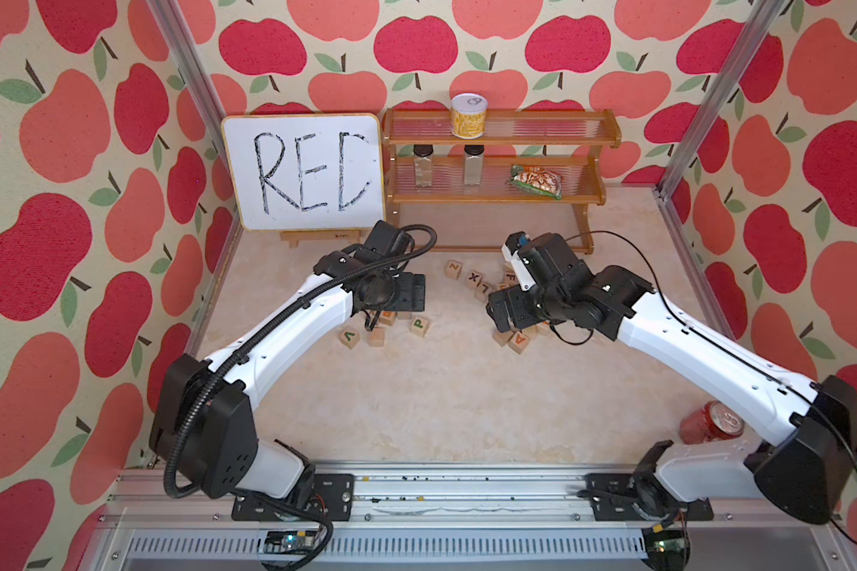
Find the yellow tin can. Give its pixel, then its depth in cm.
(469, 113), 88.0 cm
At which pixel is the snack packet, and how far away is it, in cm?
(549, 181), 95.4 cm
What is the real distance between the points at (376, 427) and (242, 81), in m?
0.816
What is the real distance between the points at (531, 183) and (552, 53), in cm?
30.6
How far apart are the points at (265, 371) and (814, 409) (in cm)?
53.4
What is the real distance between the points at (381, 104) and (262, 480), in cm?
80.2
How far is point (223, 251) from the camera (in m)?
1.151
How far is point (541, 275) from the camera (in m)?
0.608
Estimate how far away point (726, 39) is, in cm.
94.0
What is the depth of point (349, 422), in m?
0.837
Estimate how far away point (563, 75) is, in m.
1.029
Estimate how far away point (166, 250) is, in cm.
90.7
